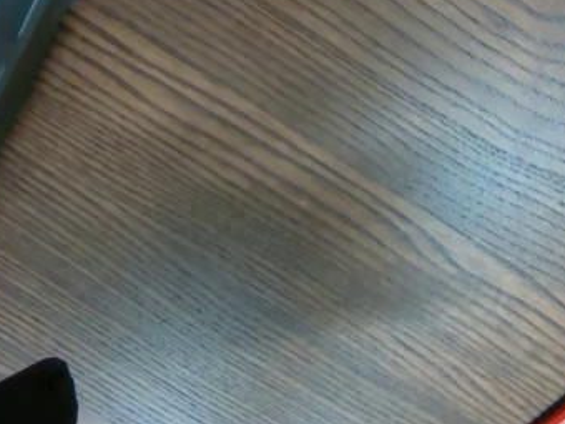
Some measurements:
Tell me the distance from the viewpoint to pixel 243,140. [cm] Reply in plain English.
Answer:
The camera is separated from pixel 243,140 by 23.7 centimeters.
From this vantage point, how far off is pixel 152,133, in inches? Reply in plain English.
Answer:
The camera sees pixel 152,133 at a depth of 9.5 inches.
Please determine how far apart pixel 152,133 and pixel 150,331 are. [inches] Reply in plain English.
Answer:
The segment joining pixel 152,133 and pixel 150,331 has a length of 3.5 inches.
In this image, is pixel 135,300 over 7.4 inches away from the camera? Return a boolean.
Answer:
True
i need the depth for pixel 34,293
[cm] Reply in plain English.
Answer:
Pixel 34,293 is at a depth of 25.9 centimeters.
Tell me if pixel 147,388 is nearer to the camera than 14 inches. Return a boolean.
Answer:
True
